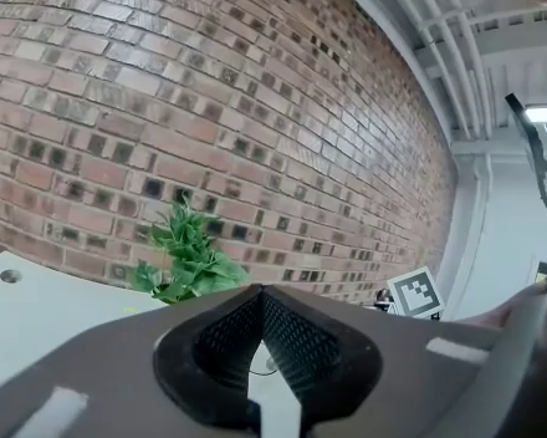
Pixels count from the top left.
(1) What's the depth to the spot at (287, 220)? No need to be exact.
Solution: approximately 641 mm
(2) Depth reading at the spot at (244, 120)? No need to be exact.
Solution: approximately 488 mm
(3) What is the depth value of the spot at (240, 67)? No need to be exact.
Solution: approximately 444 mm
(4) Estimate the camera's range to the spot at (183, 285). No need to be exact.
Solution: approximately 357 mm
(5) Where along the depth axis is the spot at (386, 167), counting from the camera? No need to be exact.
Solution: approximately 915 mm
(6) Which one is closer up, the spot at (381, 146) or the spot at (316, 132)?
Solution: the spot at (316, 132)
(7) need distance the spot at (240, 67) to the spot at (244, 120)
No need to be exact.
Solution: approximately 166 mm
